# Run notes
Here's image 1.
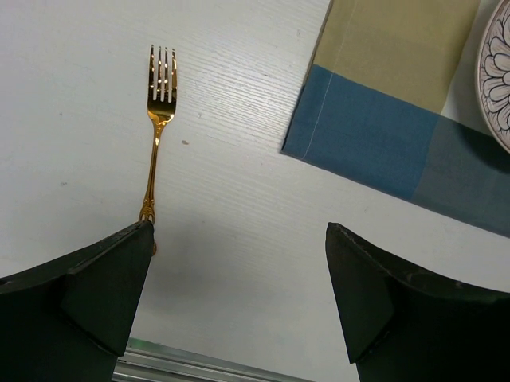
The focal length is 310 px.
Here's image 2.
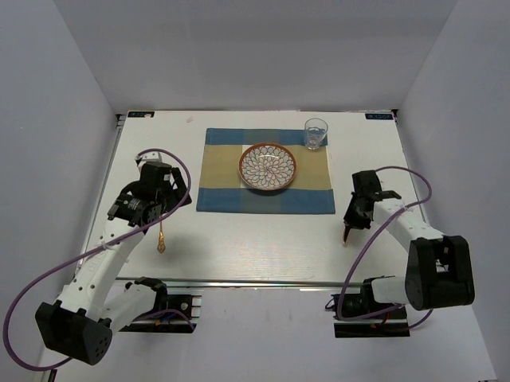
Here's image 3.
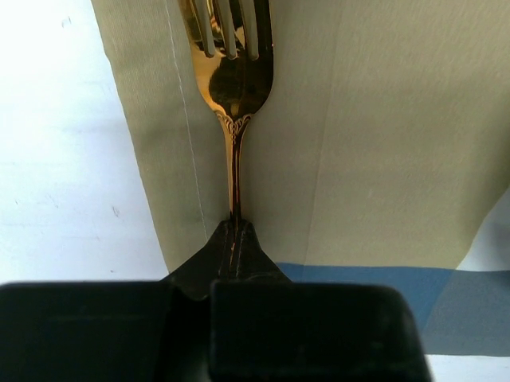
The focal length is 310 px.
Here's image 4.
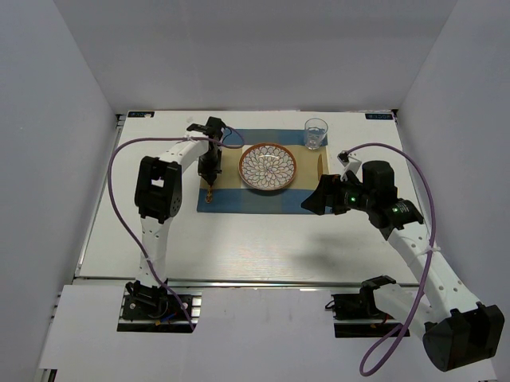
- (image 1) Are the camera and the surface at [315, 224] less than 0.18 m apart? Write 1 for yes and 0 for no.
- 0
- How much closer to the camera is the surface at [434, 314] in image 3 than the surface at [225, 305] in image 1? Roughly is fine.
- 0.14 m.
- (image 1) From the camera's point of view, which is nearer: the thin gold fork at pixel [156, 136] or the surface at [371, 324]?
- The surface at [371, 324].
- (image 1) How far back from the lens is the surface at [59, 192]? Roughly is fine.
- 0.29 m.
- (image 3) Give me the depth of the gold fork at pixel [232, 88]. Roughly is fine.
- 0.10 m.
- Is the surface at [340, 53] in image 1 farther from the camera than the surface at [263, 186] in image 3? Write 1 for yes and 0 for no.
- 1
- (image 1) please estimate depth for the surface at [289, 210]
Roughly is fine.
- 0.32 m.
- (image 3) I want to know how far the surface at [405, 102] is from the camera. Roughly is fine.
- 0.11 m.
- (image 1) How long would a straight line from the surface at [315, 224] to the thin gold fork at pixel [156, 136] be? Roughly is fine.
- 0.18 m.
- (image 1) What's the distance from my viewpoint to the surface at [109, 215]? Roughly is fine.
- 0.30 m.
